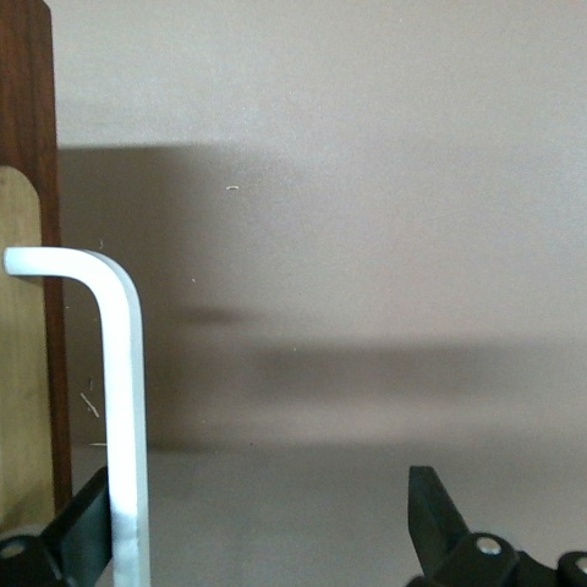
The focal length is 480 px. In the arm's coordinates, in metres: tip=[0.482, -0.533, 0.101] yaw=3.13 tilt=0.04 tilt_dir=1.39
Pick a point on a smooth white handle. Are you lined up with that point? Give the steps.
Smooth white handle: at (107, 280)
Spot straight below the gripper: (283, 383)
Error right in the picture ≈ -0.040 m
Error up in the picture ≈ 0.073 m
Picture right, in the arm's axes = (cos(yaw), sin(yaw)) = (cos(3.13), sin(3.13)) = (-1.000, 0.012)
Picture up, in the arm's axes = (-sin(yaw), cos(yaw)) = (-0.012, -1.000)
Move = error right × picture right + error up × picture up = -0.040 × (-1.000, 0.012) + 0.073 × (-0.012, -1.000) = (0.039, -0.073) m
Target = tip + move = (0.482, -0.533) + (0.039, -0.073) = (0.521, -0.606) m
Length of the move = √(0.039² + (-0.073)²) = 0.083 m
Lined up (within 0.02 m)? 0.083 ≥ 0.02, so no
